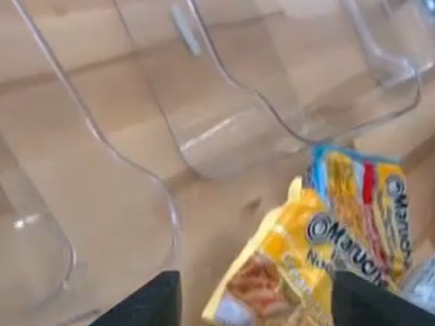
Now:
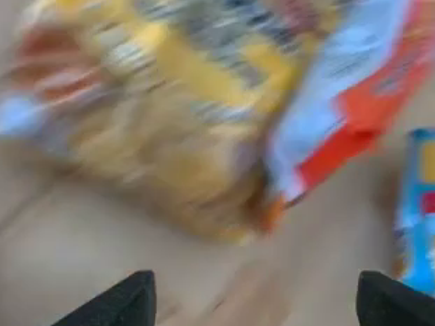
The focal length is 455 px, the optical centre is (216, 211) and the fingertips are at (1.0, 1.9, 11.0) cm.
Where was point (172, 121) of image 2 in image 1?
out of view
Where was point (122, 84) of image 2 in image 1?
[295, 304]
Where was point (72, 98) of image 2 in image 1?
[267, 307]
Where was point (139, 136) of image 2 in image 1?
out of view
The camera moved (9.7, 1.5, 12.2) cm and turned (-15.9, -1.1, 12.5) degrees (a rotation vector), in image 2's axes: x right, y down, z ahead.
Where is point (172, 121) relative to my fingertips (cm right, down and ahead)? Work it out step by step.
Match in image 1: out of view, so can't triangulate
Depth: about 19.3 cm
Right of the camera = (x - centre x) * depth / focal length = (172 - 216) * 19.3 / 455 = -1.9 cm
Down from the camera = (y - centre y) * depth / focal length = (121 - 211) * 19.3 / 455 = -3.8 cm
From the fingertips = (right, down, depth) - fingertips = (-1.9, -3.8, 19.3) - (1.0, 1.9, 11.0) = (-2.9, -5.7, 8.3) cm
Is that point where the fingertips would close? no
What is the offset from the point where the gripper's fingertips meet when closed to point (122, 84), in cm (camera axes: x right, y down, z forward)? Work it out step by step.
Match in image 1: (295, 304)
Lens distortion: small
With the camera's turn undone = (295, 304) rotated by (15.9, 1.1, -12.5) degrees = (307, 157)
Parallax in x = 307 - 122 = 185 px
Pixels from centre = 307 - 216 = 91 px
Depth = (focal length * move right - pixels from centre * move ahead) / parallax = (455 * 9.7 - 91 * 12.2) / 185 = (4413.5 - 1110.2) / 185 = 3303.3 / 185 = 17.9 cm
Right of the camera = (x - centre x) * depth / focal length = (122 - 216) * 17.9 / 455 = -3.7 cm
Down from the camera = (y - centre y) * depth / focal length = (84 - 211) * 17.9 / 455 = -5.0 cm
From the fingertips = (right, down, depth) - fingertips = (-3.7, -5.0, 17.9) - (1.0, 1.9, 11.0) = (-4.7, -6.9, 6.9) cm
Is that point where the fingertips would close? no
